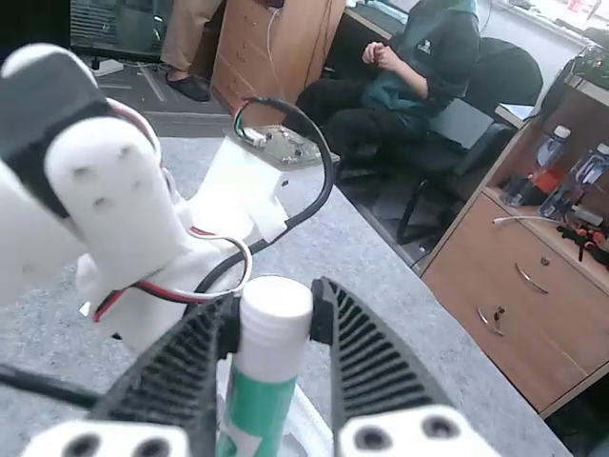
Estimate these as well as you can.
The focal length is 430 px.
- Which is further into the scene, point (550,221) or point (428,71)?
- point (428,71)
- Can you tell how far point (147,281) is from the camera? [cm]
- roughly 16.7 cm
- Find out if point (556,368) is farther than 200 cm from the camera
(Y/N)
- N
- Is point (71,361) out past 20 cm from the camera? (Y/N)
- Y
- How far off is point (564,31) from point (428,71)? [cm]
- roughly 47.2 cm
